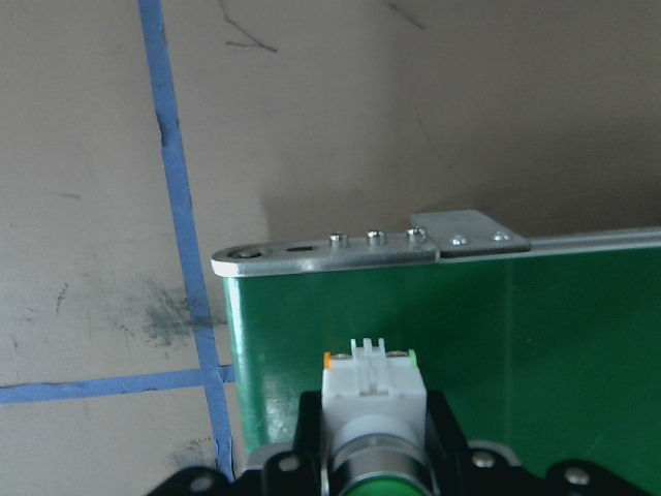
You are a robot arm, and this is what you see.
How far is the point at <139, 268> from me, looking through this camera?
It's about 24.2 centimetres away.
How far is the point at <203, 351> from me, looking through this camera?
It's about 25.4 centimetres away.
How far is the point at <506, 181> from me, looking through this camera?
It's about 23.5 centimetres away.
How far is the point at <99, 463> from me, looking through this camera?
It's about 26.9 centimetres away.
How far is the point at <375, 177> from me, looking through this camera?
It's about 23.3 centimetres away.
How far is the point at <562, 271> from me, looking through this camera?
It's about 17.2 centimetres away.
